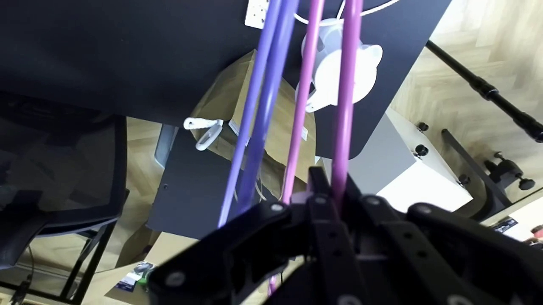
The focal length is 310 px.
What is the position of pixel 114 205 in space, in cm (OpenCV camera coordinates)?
(-40.3, 13.0, 79.2)

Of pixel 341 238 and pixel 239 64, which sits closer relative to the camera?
pixel 341 238

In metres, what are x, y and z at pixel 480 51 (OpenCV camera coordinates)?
(1.052, -0.521, 1.576)

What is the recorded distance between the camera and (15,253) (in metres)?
0.62

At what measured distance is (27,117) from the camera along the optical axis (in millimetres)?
926

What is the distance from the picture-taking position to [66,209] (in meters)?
0.77

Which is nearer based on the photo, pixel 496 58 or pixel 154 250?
pixel 496 58

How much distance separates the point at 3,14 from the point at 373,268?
0.90 m

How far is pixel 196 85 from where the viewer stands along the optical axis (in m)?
0.80

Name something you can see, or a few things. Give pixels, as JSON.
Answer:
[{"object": "slim pink hanger", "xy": [347, 84]}]

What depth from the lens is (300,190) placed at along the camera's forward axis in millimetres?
684

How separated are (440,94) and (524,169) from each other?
3.184ft

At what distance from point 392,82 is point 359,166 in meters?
0.77

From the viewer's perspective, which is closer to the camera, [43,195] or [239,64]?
[239,64]

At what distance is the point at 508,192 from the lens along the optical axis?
6.414ft

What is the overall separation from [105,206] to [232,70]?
0.47 meters

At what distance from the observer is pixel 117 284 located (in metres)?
2.17

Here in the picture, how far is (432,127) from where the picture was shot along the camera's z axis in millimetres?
1850
